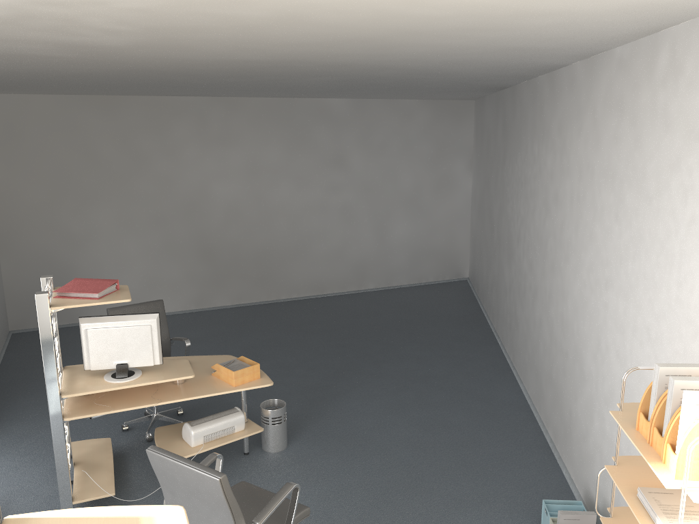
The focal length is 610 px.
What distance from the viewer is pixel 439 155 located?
32.1ft

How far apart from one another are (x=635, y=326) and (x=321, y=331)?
16.1 ft

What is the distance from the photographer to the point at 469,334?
7.62 m

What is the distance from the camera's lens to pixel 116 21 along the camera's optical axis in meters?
2.62

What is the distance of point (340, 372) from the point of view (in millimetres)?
6451

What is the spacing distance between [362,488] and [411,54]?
301 centimetres

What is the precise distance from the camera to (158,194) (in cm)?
821

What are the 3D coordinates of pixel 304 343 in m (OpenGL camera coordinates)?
(-0.54, -0.99, -7.35)

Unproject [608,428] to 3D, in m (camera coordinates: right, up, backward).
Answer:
(1.58, -1.01, -3.68)

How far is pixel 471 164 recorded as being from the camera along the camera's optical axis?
10.0m

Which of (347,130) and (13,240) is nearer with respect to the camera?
(13,240)

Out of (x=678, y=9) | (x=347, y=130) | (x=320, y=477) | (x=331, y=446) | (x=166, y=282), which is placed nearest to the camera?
(x=678, y=9)

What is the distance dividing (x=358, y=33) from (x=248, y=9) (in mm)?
748

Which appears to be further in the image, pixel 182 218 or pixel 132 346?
pixel 182 218

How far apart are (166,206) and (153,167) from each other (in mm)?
544

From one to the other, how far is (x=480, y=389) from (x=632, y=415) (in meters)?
3.61

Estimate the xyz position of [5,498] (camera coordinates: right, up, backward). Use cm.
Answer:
(-243, -167, -428)

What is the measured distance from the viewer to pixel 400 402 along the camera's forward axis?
18.8 ft

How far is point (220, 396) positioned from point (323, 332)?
2109 mm

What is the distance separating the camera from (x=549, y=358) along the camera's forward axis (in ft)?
16.6

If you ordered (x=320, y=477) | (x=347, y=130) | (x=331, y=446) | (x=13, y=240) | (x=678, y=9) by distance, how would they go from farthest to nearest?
(x=347, y=130) → (x=13, y=240) → (x=331, y=446) → (x=320, y=477) → (x=678, y=9)

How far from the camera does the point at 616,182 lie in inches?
141
